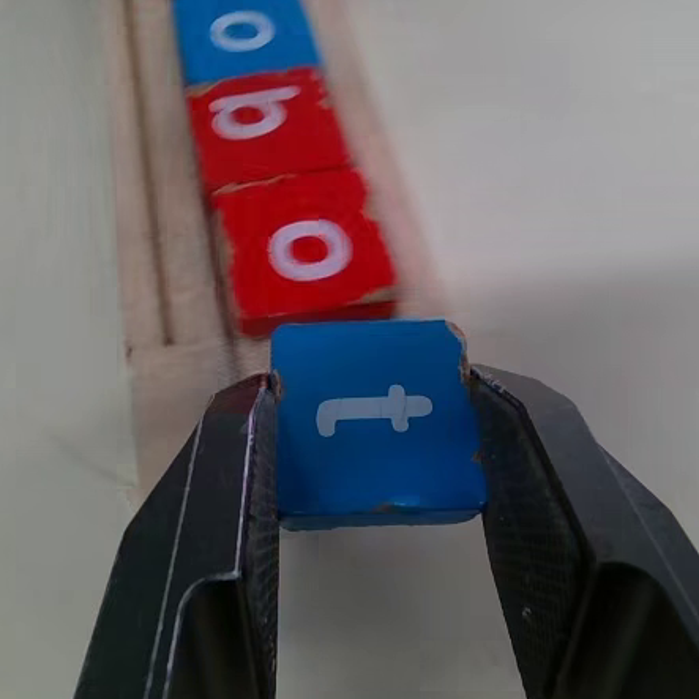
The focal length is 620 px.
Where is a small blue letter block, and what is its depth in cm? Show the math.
Location: (376, 418)
Opposite edges: (374, 323), (384, 524)
Size in pixels = √((384 - 374)² + (524 - 323)²) = 201 px
True size ≈ 3.2 cm
Depth = focal length · true size / size in pixels = 620 · 3.2 / 201 = 9.9 cm
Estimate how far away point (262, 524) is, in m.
0.069
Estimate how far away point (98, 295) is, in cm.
12.2
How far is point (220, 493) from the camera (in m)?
0.067
